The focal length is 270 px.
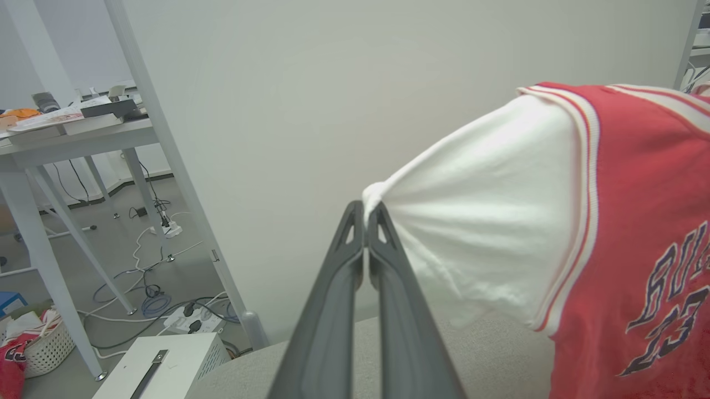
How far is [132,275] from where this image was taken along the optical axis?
4.403 feet

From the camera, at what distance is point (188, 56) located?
442 millimetres

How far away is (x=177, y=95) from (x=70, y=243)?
85.22 inches

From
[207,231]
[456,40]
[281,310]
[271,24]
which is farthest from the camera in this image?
[281,310]

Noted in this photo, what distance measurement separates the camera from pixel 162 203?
7.054 feet

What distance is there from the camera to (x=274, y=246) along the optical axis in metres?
0.637

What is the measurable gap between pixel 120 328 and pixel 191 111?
1.087m

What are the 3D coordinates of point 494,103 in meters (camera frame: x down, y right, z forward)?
(-0.185, 0.297, 0.564)

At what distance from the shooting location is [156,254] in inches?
59.49

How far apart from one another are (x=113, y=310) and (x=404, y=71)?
1.488 m

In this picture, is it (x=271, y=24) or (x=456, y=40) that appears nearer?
(x=271, y=24)

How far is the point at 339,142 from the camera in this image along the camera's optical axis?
0.551 metres

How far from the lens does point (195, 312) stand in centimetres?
101.9

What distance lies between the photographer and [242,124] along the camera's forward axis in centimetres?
50.9

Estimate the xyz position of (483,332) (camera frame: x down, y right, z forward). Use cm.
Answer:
(24.2, 22.1, 45.3)

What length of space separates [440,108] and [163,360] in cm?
94.1

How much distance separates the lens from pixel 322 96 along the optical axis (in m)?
0.508

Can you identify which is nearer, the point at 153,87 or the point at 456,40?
the point at 153,87

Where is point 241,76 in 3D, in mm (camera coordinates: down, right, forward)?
(-201, -197, 470)

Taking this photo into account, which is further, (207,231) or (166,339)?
(166,339)

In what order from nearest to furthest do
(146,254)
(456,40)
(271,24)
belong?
(271,24) → (456,40) → (146,254)

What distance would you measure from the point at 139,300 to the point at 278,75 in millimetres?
1272

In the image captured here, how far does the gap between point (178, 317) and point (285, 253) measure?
710mm
